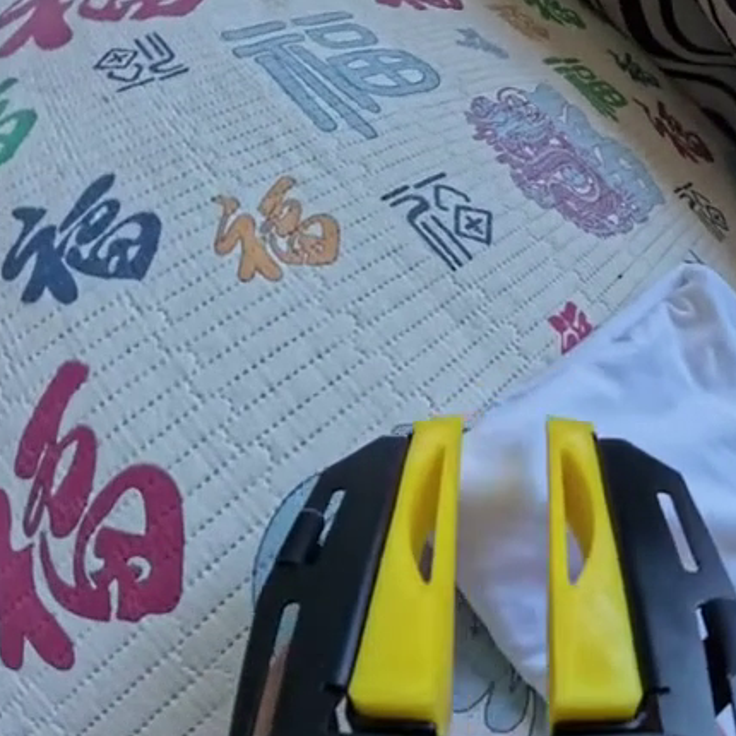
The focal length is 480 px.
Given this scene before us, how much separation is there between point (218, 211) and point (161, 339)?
8.5 cm

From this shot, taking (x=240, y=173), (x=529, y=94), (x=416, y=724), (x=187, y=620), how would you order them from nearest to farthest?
(x=416, y=724)
(x=187, y=620)
(x=240, y=173)
(x=529, y=94)

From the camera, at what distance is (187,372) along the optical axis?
23.0 centimetres

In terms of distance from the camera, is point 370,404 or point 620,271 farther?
point 620,271

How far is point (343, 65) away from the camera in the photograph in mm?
365

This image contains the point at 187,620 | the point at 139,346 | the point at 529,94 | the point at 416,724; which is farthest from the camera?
the point at 529,94

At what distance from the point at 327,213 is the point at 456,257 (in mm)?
83

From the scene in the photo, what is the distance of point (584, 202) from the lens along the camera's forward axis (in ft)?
1.168

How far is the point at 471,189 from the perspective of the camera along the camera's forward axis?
32.6 centimetres

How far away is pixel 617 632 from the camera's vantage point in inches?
2.34

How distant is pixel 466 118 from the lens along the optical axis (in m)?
0.367

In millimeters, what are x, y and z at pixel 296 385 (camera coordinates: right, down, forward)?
(-35, 8, 237)

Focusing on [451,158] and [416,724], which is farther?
[451,158]

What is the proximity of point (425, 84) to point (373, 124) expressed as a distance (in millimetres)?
88

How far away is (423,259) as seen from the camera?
28.8 cm

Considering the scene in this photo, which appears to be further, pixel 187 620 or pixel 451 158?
pixel 451 158

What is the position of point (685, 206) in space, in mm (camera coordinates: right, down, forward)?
(320, -180, 414)

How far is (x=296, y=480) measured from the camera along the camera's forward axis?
21.8 cm

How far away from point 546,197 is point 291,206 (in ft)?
0.637

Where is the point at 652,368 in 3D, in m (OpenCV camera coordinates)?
(0.192, -0.002, 0.288)

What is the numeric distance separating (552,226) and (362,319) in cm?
17.2

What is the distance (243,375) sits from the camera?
0.234 m

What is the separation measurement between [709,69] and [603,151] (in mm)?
404
